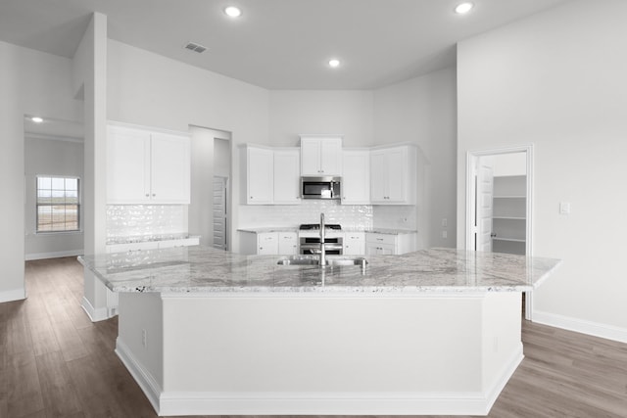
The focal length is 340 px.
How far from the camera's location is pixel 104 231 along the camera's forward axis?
12.8 ft

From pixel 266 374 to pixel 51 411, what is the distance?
144cm

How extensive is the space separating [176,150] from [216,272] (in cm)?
313

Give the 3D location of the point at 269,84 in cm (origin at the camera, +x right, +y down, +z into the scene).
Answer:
(-80, -227, 616)

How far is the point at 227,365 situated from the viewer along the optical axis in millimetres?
2119

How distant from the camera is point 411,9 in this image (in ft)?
12.2

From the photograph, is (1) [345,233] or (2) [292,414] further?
(1) [345,233]

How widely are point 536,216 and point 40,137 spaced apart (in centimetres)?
1014

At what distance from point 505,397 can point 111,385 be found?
2797 mm

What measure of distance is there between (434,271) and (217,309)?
141 centimetres

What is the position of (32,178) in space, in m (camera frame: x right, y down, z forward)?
(-6.69, -0.72, 8.04)

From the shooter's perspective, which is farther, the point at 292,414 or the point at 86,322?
the point at 86,322

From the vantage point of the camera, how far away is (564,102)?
11.7ft

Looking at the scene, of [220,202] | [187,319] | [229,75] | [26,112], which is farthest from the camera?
[220,202]

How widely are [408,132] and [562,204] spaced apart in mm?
2794

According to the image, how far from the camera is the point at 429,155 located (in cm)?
558

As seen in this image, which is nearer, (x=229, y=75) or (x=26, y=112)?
(x=26, y=112)

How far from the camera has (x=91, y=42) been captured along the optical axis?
3.92 metres

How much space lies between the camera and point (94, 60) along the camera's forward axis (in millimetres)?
3850

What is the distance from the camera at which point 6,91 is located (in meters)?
4.46

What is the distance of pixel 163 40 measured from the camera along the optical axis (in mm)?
4469

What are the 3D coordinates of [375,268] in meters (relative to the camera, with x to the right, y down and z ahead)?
(0.42, 0.41, 2.29)

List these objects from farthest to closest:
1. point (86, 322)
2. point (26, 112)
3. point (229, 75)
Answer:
point (229, 75), point (26, 112), point (86, 322)
